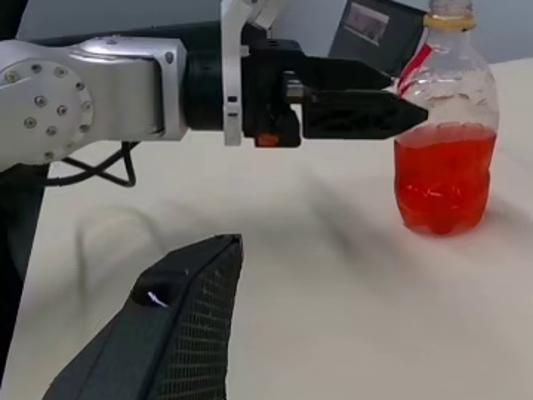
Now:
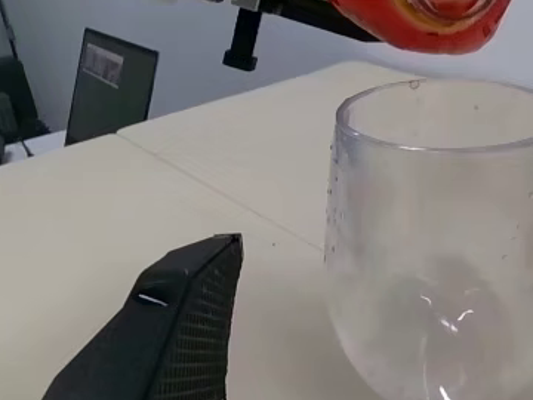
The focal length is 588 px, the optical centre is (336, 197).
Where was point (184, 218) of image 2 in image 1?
hidden
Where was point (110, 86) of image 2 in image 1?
[370, 43]
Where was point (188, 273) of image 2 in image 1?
on the gripper
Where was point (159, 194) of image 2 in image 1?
hidden
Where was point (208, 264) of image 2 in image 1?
on the gripper
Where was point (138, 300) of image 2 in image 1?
on the gripper
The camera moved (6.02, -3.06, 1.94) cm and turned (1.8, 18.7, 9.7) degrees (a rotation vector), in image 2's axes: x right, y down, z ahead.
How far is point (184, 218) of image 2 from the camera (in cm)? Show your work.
Match in image 1: hidden, so can't triangulate
Depth ≈ 49.4 cm
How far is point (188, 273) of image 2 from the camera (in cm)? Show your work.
Match in image 1: it moves with the camera, so can't triangulate
Depth ≈ 8.0 cm
